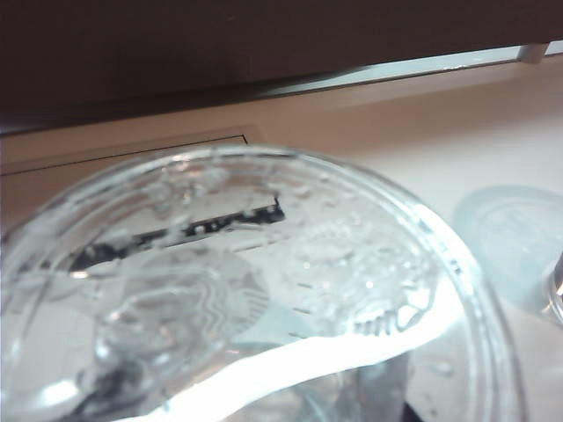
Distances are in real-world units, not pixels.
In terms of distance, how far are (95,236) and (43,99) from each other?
11.7cm

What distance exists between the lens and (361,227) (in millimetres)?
226

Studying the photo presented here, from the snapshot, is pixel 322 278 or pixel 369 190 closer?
pixel 322 278

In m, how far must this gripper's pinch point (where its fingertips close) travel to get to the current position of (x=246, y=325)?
0.09

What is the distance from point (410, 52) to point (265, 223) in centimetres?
21.7

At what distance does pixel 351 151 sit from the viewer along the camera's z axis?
28.4cm

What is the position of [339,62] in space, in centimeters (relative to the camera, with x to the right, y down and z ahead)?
(4.1, -12.1, 32.4)

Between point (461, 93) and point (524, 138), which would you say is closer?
point (524, 138)

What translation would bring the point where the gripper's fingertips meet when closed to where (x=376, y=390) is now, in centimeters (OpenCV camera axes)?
(4.5, 3.5, 6.8)

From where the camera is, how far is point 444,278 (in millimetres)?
205

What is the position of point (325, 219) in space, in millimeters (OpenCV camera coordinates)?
(21, 4, 231)

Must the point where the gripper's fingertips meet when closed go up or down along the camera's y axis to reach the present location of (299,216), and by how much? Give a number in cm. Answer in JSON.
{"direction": "up", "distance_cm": 3.5}

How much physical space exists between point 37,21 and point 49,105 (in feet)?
0.18

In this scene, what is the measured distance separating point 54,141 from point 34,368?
17.2 centimetres

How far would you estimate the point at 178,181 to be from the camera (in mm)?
248

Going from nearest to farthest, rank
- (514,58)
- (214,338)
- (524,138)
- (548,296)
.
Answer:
1. (214,338)
2. (548,296)
3. (524,138)
4. (514,58)

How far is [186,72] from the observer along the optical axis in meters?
0.28

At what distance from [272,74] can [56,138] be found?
0.16m

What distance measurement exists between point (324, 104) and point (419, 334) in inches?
8.36

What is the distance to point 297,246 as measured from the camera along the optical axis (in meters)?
0.22

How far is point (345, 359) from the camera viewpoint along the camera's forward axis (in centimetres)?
17.2

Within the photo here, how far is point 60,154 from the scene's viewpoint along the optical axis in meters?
0.27

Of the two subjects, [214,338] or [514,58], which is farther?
[514,58]

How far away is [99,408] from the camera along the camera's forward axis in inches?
6.05

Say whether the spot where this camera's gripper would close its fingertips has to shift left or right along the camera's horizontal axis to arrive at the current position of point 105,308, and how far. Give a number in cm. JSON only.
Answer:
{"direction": "left", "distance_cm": 7.5}

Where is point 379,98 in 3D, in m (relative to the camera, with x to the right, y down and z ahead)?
(0.078, -0.097, 0.343)

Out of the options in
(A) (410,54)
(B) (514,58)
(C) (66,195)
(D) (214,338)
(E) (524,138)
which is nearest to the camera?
(D) (214,338)
